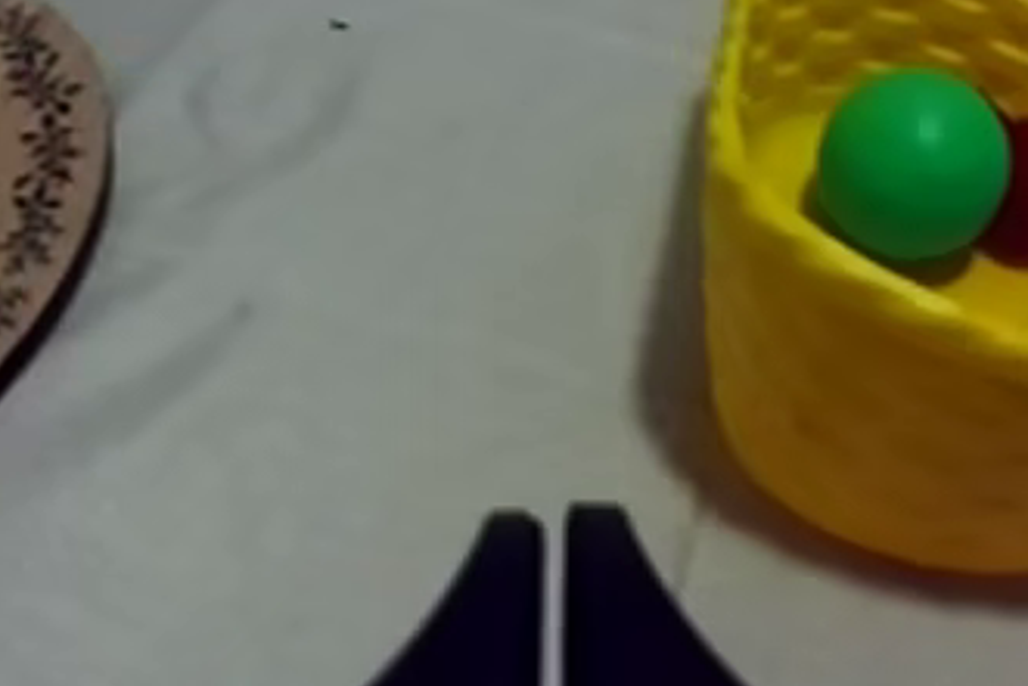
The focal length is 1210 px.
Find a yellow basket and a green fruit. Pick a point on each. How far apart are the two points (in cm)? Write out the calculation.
Yellow basket: at (976, 436), depth ≈ 25.7 cm
Green fruit: at (911, 162), depth ≈ 36.5 cm
Gap across the image ≈ 7.1 cm
Depth gap = 36.5 - 25.7 = 10.8 cm
Distance = sqrt(gap across the image^2 + depth gap^2) = sqrt(7.1^2 + 10.8^2) = 12.9 cm
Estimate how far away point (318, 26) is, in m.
0.448
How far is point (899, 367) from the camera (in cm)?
24.9
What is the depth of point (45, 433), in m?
0.305
